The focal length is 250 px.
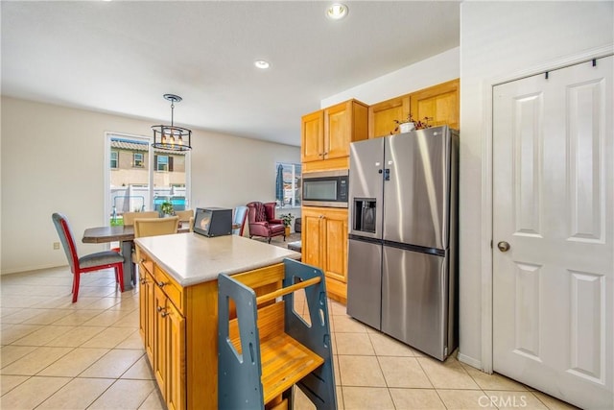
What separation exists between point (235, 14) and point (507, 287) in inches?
109

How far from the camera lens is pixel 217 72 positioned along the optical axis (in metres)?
2.83

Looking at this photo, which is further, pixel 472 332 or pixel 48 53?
pixel 48 53

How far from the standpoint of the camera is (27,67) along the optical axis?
8.86ft

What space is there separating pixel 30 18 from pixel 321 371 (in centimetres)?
327

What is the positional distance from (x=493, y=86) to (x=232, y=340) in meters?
2.21

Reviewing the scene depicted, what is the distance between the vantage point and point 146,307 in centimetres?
166

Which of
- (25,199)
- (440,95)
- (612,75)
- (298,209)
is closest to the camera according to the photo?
(612,75)

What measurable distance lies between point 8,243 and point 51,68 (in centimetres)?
272

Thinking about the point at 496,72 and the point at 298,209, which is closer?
the point at 496,72

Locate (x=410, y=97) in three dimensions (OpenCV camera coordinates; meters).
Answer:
(1.01, -1.05, 2.41)

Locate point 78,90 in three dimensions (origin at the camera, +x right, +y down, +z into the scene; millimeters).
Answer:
(-3064, -1529, 3299)

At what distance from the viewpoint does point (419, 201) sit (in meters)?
1.87

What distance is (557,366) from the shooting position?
4.81ft

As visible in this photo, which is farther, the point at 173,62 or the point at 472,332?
the point at 173,62

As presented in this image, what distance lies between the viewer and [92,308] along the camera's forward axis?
8.48ft

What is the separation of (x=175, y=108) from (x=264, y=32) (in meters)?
2.60

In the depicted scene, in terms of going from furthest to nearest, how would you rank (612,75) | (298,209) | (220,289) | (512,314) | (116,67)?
(298,209)
(116,67)
(512,314)
(612,75)
(220,289)

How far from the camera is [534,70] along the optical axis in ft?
4.97

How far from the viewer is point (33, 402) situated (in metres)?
1.44

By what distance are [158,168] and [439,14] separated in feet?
17.0

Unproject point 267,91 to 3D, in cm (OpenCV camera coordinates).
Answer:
(-55, -155, 338)

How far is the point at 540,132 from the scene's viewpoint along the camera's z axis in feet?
4.94
